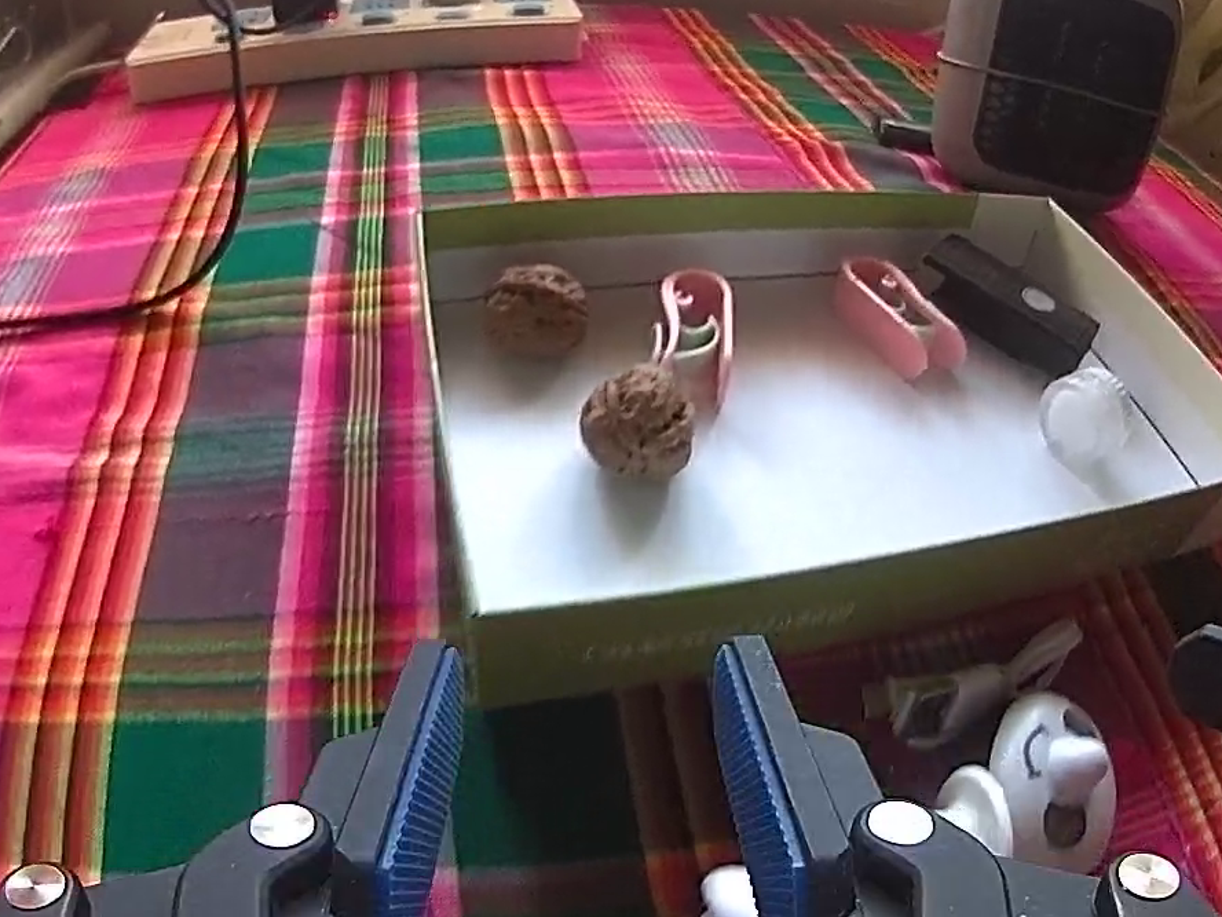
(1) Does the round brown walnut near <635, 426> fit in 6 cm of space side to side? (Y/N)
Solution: Y
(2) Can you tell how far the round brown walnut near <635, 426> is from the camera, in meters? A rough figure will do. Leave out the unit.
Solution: 0.20
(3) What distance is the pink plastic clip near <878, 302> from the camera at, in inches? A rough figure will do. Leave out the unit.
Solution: 10
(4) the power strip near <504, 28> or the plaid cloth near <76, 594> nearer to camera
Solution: plaid cloth
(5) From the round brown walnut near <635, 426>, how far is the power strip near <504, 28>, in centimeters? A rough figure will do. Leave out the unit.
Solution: 31
